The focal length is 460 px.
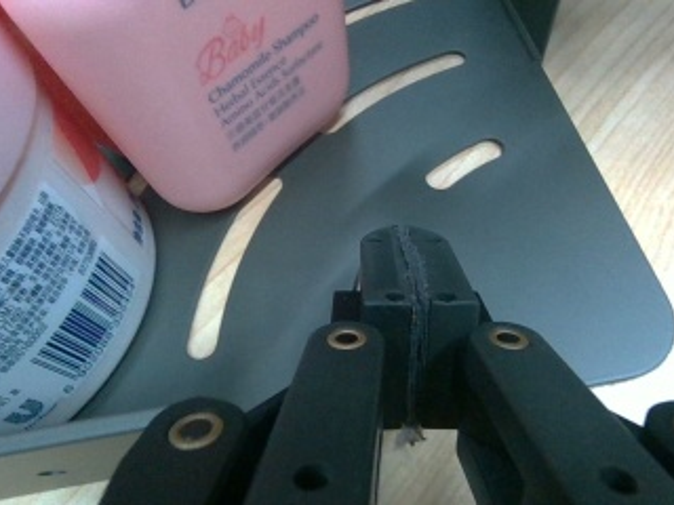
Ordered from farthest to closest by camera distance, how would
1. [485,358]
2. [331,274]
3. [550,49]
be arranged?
[550,49] > [331,274] > [485,358]

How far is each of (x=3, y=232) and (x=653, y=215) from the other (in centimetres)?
14.4

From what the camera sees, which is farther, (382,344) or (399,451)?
(399,451)

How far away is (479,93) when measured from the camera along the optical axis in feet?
0.47

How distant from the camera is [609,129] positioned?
0.13 meters

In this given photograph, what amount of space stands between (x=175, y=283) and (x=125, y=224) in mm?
21

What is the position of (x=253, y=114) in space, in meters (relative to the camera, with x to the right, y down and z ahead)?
(-0.020, -0.033, 0.111)

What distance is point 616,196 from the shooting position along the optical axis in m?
0.12

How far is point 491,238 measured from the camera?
11.8cm

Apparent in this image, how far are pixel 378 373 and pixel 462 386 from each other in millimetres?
17

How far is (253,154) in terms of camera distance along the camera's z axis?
0.12 m

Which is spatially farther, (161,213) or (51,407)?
(161,213)

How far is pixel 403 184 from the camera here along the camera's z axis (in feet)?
0.43

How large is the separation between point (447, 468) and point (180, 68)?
3.82 inches

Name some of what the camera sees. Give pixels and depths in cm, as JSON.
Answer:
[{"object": "pink shampoo bottle", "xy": [217, 95], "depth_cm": 10.0}, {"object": "white jar", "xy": [7, 306], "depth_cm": 8.0}]

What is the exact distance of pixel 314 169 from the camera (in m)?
0.14

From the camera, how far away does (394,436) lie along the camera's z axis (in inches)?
3.71

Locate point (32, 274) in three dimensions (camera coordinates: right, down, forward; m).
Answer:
(-0.054, 0.004, 0.083)
